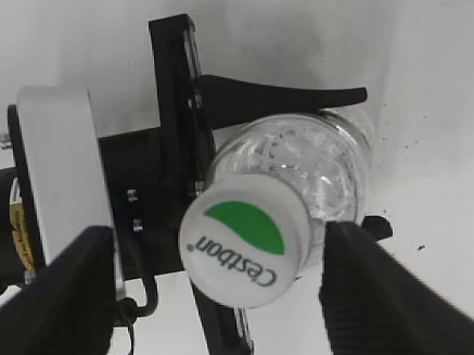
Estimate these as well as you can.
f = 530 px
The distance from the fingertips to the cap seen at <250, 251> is 0.8 cm.
